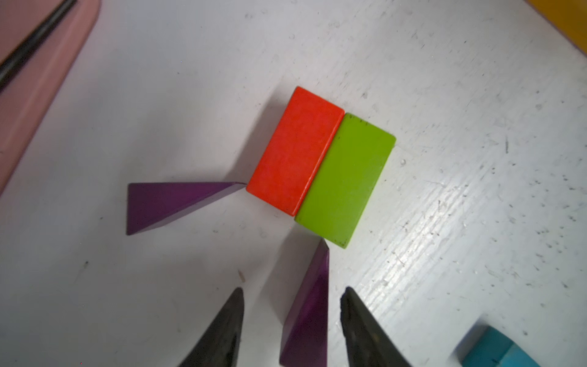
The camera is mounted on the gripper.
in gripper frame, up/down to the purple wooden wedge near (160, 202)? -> 2.9 cm up
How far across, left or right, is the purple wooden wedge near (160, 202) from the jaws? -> 7.0 cm left
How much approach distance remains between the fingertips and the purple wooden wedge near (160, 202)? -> 3.0 cm
